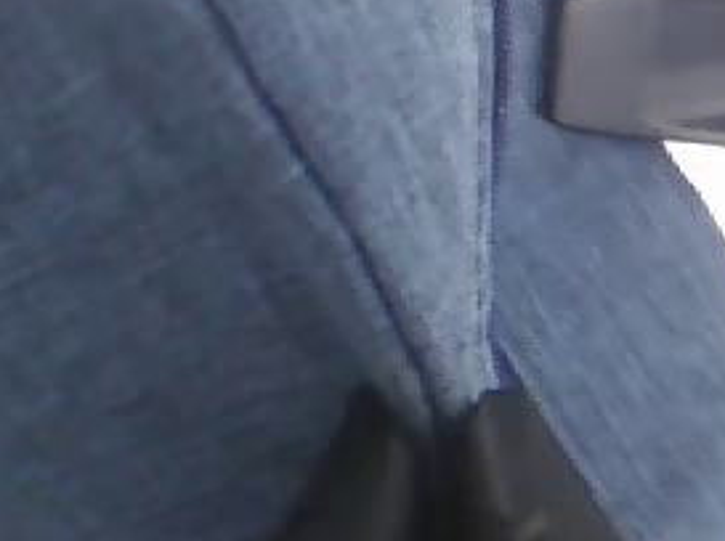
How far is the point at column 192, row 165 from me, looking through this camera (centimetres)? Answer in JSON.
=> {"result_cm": 10.0}
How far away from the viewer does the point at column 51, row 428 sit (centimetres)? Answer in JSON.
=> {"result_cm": 11.4}
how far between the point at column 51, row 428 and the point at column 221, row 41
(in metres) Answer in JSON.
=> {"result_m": 0.039}
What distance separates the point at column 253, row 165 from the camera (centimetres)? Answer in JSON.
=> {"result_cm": 9.8}
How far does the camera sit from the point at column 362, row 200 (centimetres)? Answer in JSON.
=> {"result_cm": 9.9}
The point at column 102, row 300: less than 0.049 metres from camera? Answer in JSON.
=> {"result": false}
